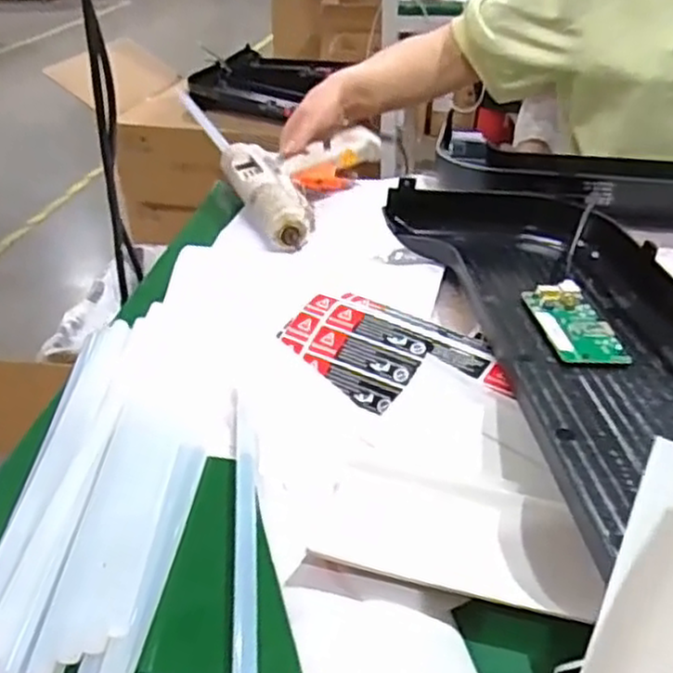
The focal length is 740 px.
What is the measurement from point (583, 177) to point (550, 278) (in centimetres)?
13.2

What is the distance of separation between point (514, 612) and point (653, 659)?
0.141m

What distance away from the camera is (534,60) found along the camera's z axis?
91.2cm

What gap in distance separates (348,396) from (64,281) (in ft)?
7.919

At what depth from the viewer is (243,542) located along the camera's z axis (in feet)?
1.299

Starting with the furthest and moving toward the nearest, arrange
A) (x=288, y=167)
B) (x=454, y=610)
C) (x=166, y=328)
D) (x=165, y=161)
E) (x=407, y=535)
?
(x=165, y=161)
(x=288, y=167)
(x=166, y=328)
(x=407, y=535)
(x=454, y=610)

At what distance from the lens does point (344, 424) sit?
18.41 inches

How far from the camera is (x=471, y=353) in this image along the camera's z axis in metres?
0.491

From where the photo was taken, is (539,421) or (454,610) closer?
(454,610)

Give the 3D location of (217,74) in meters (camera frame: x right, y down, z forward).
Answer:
(-0.360, -0.793, 2.231)

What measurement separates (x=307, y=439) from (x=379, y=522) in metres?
0.077

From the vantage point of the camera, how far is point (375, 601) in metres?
0.366

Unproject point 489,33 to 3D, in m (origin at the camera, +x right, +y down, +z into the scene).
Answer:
(0.189, -0.374, 0.909)

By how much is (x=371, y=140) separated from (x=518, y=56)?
261mm

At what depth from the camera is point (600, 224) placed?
23.94 inches

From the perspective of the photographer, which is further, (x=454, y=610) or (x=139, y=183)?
(x=139, y=183)

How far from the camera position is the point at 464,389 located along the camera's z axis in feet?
1.539

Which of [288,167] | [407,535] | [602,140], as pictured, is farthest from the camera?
[602,140]

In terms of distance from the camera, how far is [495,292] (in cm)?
55.5

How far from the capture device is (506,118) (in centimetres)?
261.8

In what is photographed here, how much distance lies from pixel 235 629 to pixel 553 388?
0.232 meters

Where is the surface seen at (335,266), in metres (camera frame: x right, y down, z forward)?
(-0.001, -0.061, 0.648)

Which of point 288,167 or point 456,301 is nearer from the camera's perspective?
point 456,301
